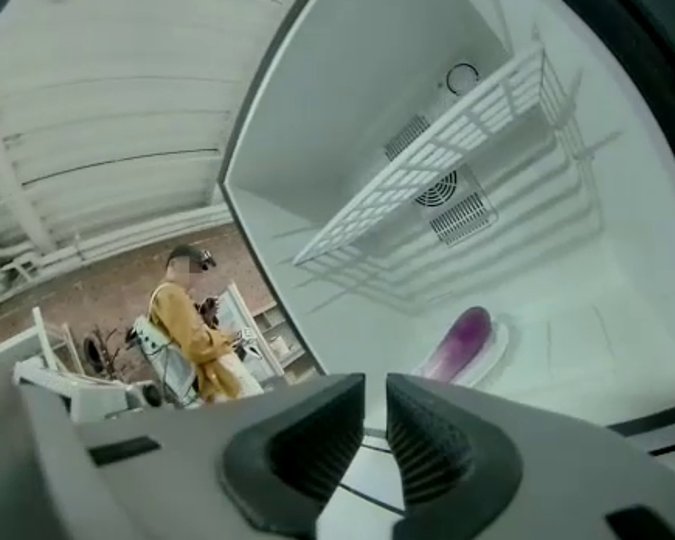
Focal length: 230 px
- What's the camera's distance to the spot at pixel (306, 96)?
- About 24.1 cm.
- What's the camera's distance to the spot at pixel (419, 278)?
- About 40.0 cm.
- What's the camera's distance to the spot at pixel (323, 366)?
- About 31.3 cm.
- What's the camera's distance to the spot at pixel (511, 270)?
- About 28.2 cm.
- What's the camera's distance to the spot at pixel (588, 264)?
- About 19.8 cm.
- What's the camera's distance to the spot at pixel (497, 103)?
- About 14.0 cm.
